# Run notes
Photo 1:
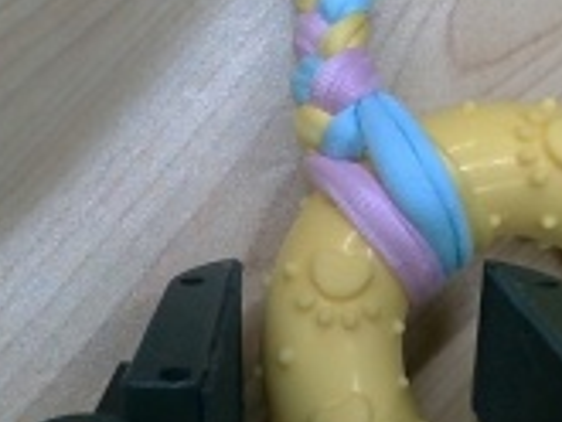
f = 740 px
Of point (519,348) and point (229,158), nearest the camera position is point (519,348).
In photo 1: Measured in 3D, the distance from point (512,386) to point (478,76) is 2 in.
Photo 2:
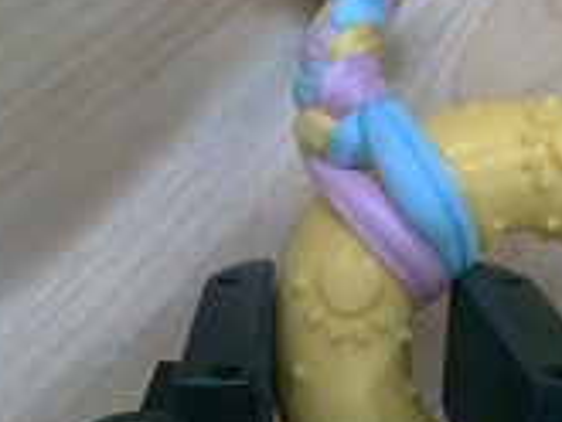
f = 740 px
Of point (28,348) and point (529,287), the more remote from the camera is point (28,348).
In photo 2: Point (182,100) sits 6 in from the camera.
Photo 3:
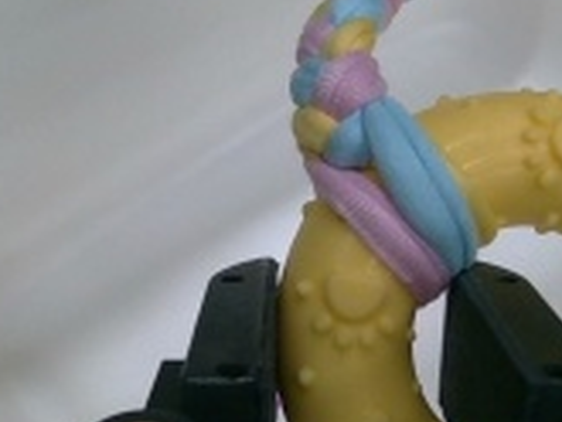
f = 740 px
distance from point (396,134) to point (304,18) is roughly 7 in
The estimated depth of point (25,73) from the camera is 8 in.
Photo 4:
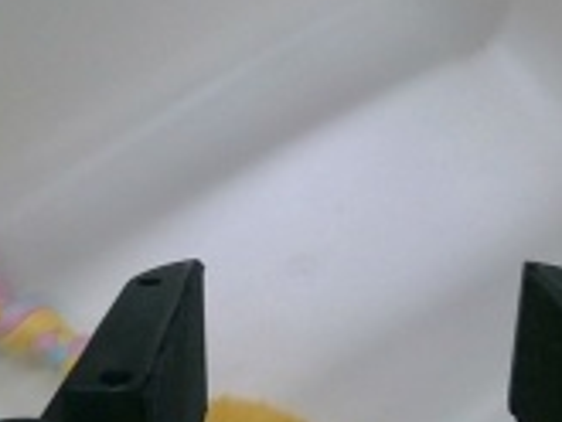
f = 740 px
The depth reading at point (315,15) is 11 in.
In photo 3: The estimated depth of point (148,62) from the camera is 9 in.
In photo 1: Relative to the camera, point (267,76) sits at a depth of 5 in.
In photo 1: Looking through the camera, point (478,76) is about 5 in away.
